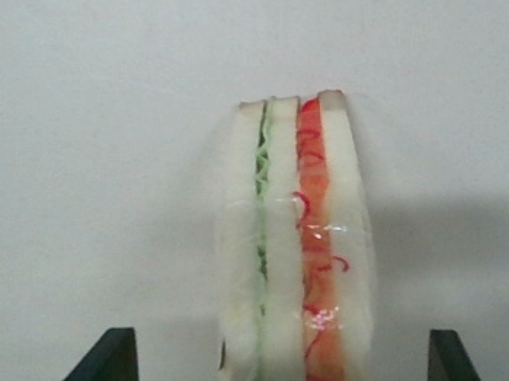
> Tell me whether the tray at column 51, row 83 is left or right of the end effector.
Left
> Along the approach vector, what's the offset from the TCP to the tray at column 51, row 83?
9.3 centimeters
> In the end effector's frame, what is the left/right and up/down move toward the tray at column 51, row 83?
10.7 centimeters to the left / 7.2 centimeters up
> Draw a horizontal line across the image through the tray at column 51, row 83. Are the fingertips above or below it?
Below
